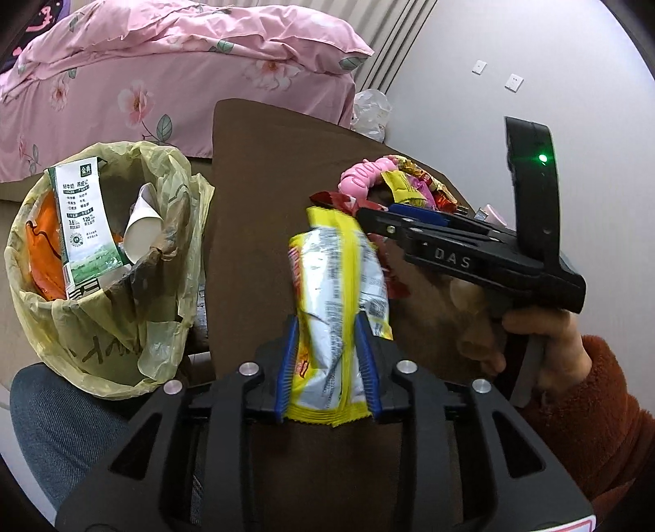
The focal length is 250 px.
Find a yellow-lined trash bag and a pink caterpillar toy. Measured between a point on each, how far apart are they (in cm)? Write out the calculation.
Yellow-lined trash bag: at (137, 355), depth: about 15.4 cm
Pink caterpillar toy: at (355, 183), depth: about 24.5 cm
Offset in the image plane: about 24.2 cm
Depth offset = 24.5 - 15.4 = 9.1 cm
Total distance = sqrt(offset in the image plane^2 + depth offset^2) = sqrt(24.2^2 + 9.1^2) = 25.9 cm
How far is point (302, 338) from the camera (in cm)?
11.1
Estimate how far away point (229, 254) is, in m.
0.155
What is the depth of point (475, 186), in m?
0.958
